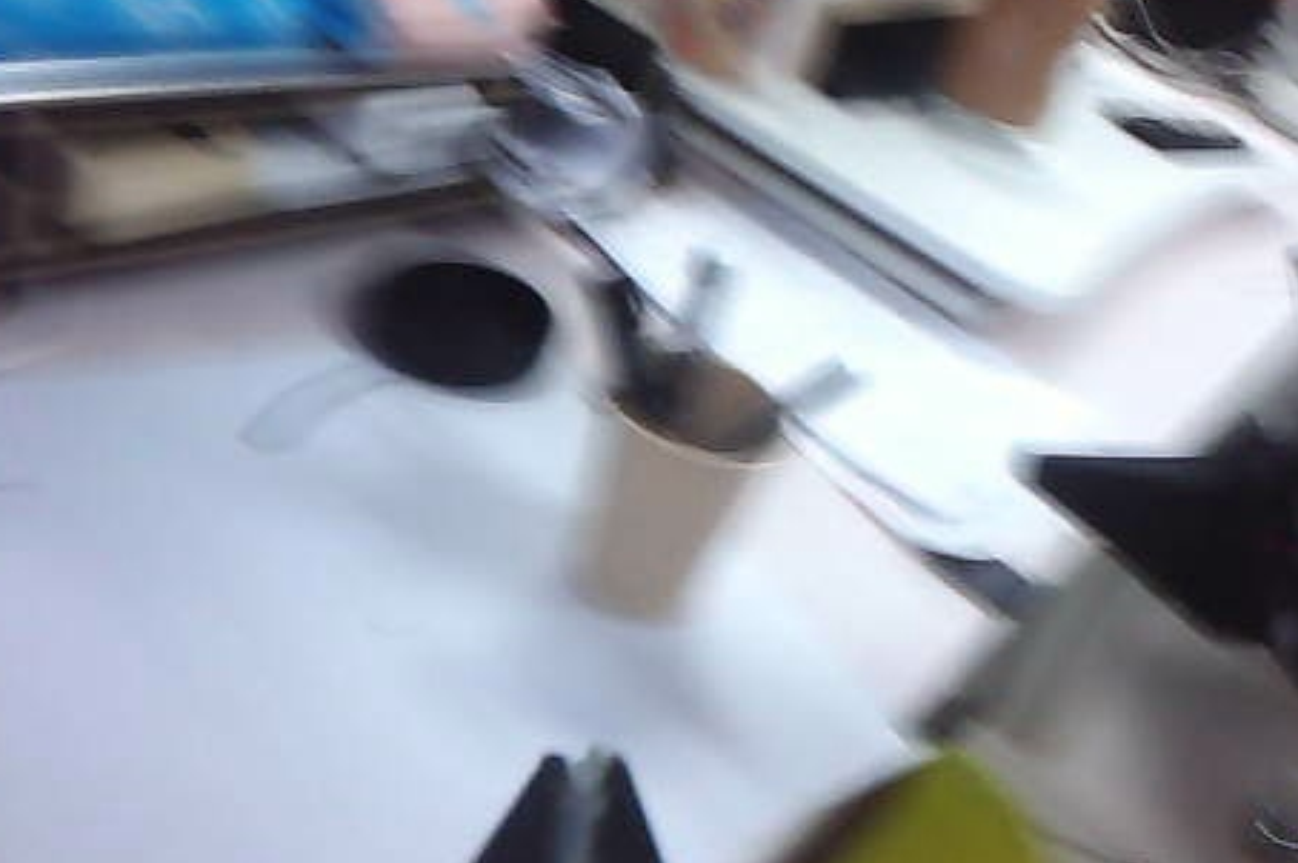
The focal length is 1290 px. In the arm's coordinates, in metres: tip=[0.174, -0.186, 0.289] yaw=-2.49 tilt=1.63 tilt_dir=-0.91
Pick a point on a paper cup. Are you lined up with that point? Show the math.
Paper cup: at (656, 507)
Spot straight below the gripper: below the picture
Gap right in the picture ~ 0.050 m
Gap up in the picture ~ 0.326 m
Picture right, in the arm's axes = (cos(yaw), sin(yaw)) = (cos(-2.49), sin(-2.49)) = (-0.795, -0.606)
Picture up, in the arm's axes = (-sin(yaw), cos(yaw)) = (0.606, -0.795)
Move = gap right * picture right + gap up * picture up = 0.050 * (-0.795, -0.606) + 0.326 * (0.606, -0.795) = (0.158, -0.289) m
New position = tip + move = (0.174, -0.186) + (0.158, -0.289) = (0.332, -0.475) m
Length of the move = sqrt(0.158**2 + (-0.289)**2) = 0.329 m
Lined up (within 0.02 m)? 0.329 >= 0.02, so no
